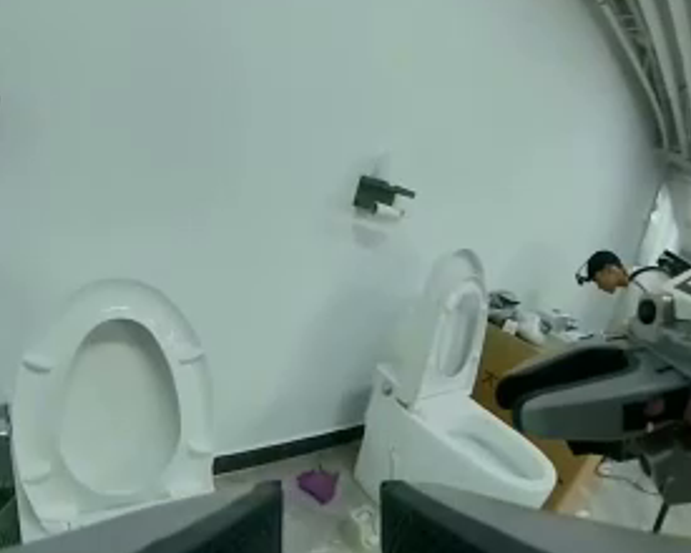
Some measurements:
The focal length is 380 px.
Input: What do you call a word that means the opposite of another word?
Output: An antonym
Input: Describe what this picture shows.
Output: Two white toilets with raised lids stand by a pale wall with a dark paper holder on it, while a person in a black cap looks down near a cardboard box on the right.
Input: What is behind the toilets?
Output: A plain, pale wall
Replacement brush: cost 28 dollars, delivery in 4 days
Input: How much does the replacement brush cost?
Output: 28 dollars
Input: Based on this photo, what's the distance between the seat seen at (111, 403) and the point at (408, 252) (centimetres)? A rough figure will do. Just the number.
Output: 116
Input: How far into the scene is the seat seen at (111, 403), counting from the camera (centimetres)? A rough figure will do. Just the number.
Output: 60
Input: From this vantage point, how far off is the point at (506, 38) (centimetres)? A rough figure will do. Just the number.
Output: 146
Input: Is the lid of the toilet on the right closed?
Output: No, it is raised.
